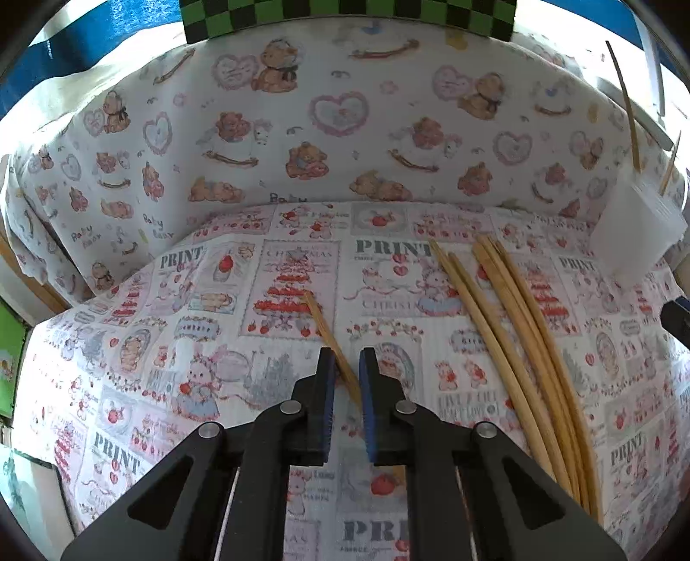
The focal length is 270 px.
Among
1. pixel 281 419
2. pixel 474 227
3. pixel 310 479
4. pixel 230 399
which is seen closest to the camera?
pixel 281 419

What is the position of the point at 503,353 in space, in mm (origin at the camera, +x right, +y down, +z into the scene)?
(92, 37, 129)

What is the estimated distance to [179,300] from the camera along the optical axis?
6.59 inches

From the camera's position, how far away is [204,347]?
0.135 metres

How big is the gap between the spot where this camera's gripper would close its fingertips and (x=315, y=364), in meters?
0.014

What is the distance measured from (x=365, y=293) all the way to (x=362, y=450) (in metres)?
0.087

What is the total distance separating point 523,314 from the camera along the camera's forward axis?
0.137 metres

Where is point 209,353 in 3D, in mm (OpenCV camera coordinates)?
(-76, 37, 133)

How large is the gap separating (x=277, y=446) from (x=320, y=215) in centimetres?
16.3

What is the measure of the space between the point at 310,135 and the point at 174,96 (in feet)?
0.328

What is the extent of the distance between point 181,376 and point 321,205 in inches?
6.09

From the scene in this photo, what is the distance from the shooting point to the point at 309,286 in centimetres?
15.9

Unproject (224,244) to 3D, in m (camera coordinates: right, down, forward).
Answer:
(-0.088, -0.032, 0.180)

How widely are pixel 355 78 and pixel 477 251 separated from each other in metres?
0.140

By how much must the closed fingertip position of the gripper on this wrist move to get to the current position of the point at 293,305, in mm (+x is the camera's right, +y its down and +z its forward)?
(-28, -25, 21)

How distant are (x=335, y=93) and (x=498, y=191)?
0.154m

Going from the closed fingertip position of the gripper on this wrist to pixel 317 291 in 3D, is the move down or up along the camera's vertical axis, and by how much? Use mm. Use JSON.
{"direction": "up", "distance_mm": 33}

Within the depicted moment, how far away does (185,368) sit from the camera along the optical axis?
0.127 m

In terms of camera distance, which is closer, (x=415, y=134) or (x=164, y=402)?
(x=164, y=402)

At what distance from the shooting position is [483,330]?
0.442ft

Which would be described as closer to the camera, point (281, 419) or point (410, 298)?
point (281, 419)

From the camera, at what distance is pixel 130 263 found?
0.244 meters

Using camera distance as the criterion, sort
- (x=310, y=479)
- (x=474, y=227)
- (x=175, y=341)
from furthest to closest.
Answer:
1. (x=474, y=227)
2. (x=175, y=341)
3. (x=310, y=479)

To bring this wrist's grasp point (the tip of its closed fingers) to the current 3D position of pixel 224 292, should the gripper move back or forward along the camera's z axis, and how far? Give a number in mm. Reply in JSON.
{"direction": "forward", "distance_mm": 27}

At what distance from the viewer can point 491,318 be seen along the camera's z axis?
0.140 m

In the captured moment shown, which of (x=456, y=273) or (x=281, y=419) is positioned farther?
(x=456, y=273)

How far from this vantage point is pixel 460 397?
0.117 meters
